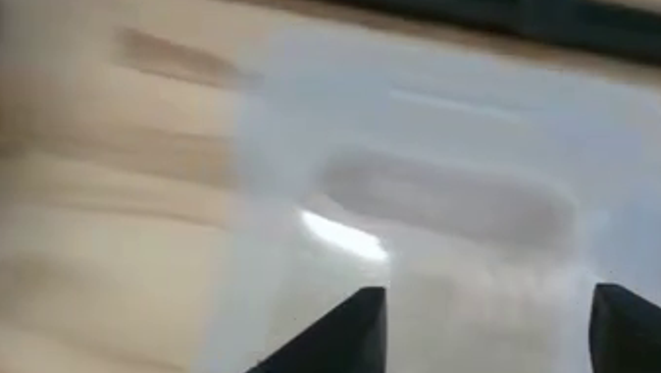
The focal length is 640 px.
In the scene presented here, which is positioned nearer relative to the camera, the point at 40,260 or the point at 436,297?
the point at 436,297

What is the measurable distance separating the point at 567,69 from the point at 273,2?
13.8cm

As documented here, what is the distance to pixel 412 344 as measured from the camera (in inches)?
10.44

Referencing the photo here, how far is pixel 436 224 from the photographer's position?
273 mm

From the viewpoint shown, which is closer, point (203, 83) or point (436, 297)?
point (436, 297)

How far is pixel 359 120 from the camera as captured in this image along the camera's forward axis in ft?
0.94

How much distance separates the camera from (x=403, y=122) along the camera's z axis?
28.4cm

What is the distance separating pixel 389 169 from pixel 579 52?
102 millimetres

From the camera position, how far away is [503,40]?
28.4 cm

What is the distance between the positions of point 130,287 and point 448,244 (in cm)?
13.8

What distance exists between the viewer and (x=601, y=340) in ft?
0.31

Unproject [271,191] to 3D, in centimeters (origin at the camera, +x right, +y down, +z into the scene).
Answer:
(-2.4, 0.2, 28.6)

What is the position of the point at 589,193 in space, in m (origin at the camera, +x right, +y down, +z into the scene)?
(0.114, 0.003, 0.266)

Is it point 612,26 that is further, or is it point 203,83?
point 203,83

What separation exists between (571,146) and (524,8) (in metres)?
0.06

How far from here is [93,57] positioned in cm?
31.0

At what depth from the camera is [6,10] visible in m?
0.32
